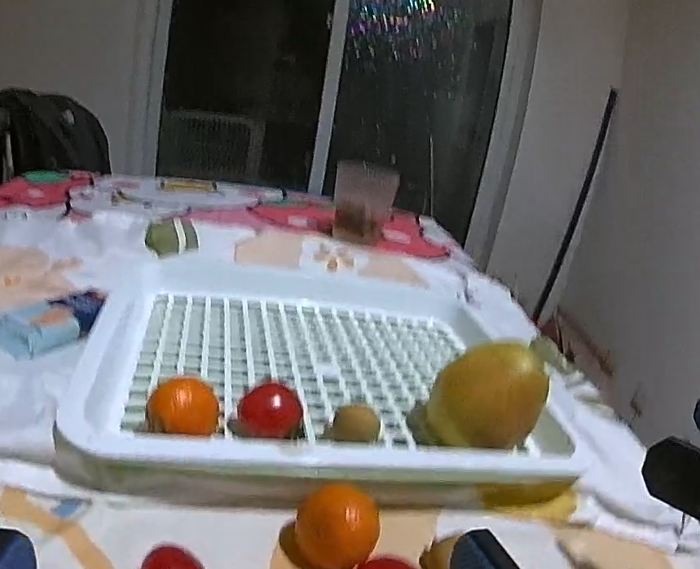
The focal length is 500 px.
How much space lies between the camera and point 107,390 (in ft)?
0.837

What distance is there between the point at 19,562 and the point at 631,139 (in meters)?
2.333

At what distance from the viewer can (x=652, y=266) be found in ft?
5.576

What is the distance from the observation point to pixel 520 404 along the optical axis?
0.268 meters

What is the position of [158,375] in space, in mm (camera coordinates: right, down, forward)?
(-121, 56, 298)

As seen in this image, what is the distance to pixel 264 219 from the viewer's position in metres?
0.744

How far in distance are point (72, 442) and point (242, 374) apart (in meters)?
0.140

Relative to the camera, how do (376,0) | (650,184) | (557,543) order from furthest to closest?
(376,0), (650,184), (557,543)

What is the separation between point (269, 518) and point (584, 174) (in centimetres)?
228.5

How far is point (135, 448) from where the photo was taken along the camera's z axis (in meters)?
0.198

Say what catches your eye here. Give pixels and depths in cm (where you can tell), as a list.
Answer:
- blue packet (42,324): 30.7 cm
- white slotted tray (103,430)
- tomato (270,407): 25.4 cm
- large yellow pear (490,395): 26.9 cm
- kiwi (353,422): 26.8 cm

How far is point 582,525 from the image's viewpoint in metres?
0.271

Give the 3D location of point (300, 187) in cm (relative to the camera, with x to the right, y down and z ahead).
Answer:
(-21.2, -44.5, 225.7)

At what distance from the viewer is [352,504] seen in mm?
204

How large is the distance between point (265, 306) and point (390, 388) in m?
0.141

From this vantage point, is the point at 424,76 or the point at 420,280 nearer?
the point at 420,280

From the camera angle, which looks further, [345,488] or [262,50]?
[262,50]

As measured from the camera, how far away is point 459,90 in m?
2.091
